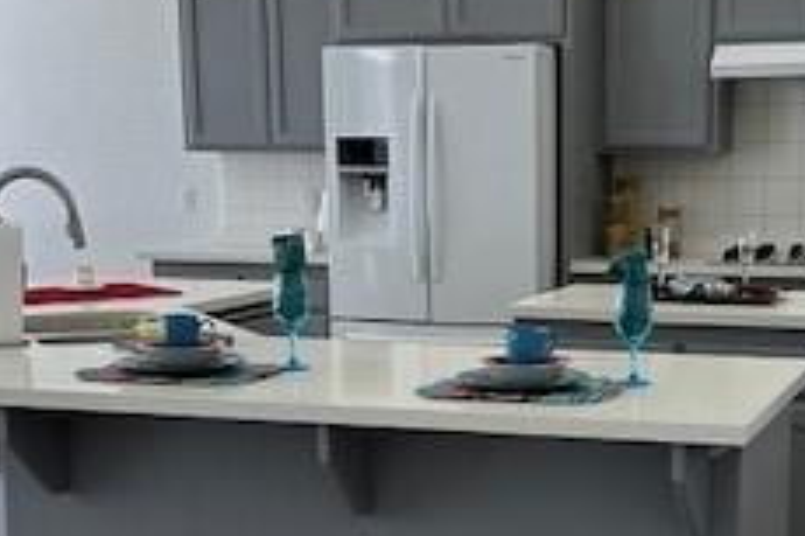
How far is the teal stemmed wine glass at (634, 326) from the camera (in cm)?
295.3
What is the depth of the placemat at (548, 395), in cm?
282.2
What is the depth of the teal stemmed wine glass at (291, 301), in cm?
317.4
